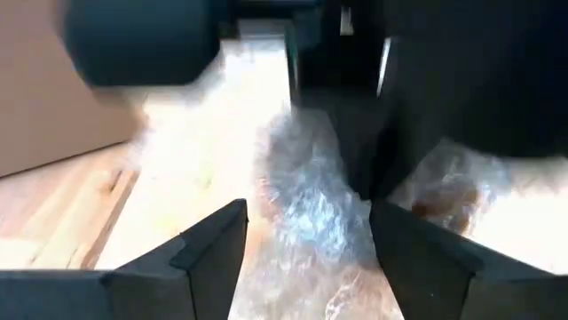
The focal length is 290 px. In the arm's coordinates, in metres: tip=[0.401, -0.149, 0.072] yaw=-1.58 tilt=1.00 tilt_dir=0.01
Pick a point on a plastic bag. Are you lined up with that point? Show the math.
Plastic bag: pixel (285, 278)
Where the gripper would land if lowered straight down: (307, 270)
Gap right in the picture ≈ -0.013 m
Gap up in the picture ≈ -0.004 m
Picture right, in the arm's axes = (cos(yaw), sin(yaw)) = (cos(-1.58), sin(-1.58)) = (-0.009, -1.000)
Picture up, in the arm's axes = (-sin(yaw), cos(yaw)) = (1.000, -0.009)
Move = gap right × picture right + gap up × picture up = -0.013 × (-0.009, -1.000) + (-0.004) × (1.000, -0.009) = (-0.004, 0.013) m
Target = tip + move = (0.401, -0.149) + (-0.004, 0.013) = (0.397, -0.136) m
Length of the move = √((-0.004)² + 0.013²) = 0.014 m
Lined up (within 0.02 m)? 0.014 < 0.02, so yes
